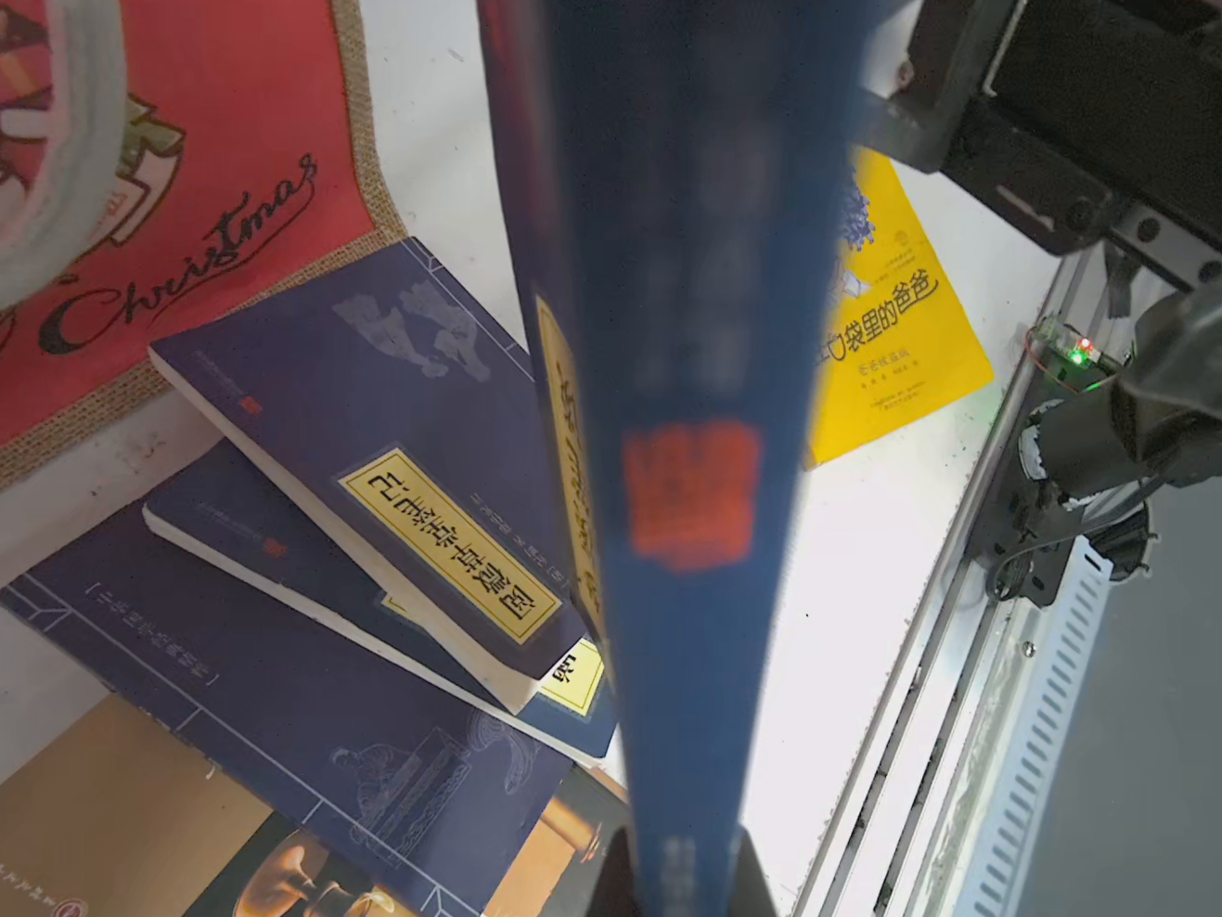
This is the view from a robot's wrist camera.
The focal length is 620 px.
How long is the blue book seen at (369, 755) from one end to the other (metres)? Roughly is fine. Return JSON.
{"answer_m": 0.20}
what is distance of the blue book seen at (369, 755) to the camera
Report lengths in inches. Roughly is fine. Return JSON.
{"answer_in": 10}
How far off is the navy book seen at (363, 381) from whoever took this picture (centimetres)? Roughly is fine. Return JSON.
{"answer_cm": 28}
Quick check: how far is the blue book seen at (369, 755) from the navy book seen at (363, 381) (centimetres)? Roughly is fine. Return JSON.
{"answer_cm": 15}
